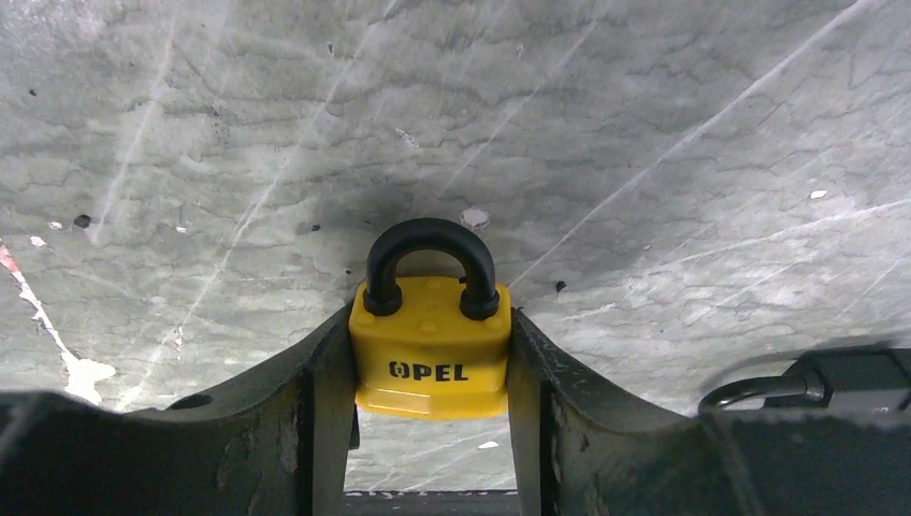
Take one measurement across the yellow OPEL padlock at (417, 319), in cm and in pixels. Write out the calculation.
True size ≈ 4.3 cm
Edges: (350, 319), (510, 319)
Apparent size = 510 - 350 = 160 px
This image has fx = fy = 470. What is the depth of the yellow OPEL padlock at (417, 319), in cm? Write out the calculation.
Depth = focal length · true size / apparent size = 470 · 4.3 / 160 = 12.6 cm
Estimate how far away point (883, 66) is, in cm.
10.3
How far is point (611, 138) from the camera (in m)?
0.11
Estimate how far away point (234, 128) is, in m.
0.10
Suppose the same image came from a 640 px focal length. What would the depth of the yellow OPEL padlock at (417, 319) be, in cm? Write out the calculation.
Depth = focal length · true size / apparent size = 640 · 4.3 / 160 = 17.2 cm
